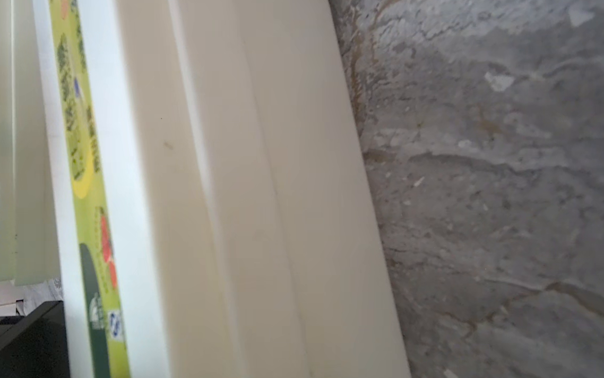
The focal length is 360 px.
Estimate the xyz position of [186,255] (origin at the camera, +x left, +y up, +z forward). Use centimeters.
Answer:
(2.4, -1.3, 7.0)

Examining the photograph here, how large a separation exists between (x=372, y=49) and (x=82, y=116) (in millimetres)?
102

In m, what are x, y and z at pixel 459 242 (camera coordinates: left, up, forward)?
(-0.047, -0.016, 0.121)

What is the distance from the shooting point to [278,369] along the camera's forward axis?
0.08 meters

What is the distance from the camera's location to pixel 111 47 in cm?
7.2

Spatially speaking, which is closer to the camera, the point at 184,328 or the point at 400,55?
the point at 184,328

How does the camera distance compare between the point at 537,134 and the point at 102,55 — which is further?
the point at 537,134

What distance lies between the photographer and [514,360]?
11.1 centimetres

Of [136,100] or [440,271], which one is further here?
[440,271]

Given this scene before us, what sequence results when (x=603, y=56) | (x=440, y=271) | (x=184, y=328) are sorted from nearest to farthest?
1. (x=184, y=328)
2. (x=603, y=56)
3. (x=440, y=271)

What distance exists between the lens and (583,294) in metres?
0.10

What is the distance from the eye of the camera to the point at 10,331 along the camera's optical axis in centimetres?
12.3

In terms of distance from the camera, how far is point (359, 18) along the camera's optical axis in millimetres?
143

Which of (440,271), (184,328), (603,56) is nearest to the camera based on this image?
(184,328)

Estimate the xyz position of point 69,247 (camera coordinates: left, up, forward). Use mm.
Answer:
(76, -18, 104)

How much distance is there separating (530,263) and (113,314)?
11.3cm

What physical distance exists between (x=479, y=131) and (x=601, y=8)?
3.4 cm

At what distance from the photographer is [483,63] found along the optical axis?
0.388 ft

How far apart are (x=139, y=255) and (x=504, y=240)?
0.10m

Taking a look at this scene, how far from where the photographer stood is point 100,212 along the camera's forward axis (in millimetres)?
82

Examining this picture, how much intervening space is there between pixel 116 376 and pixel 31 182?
199 mm

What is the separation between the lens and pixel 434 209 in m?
0.12

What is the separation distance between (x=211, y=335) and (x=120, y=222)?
3.1cm
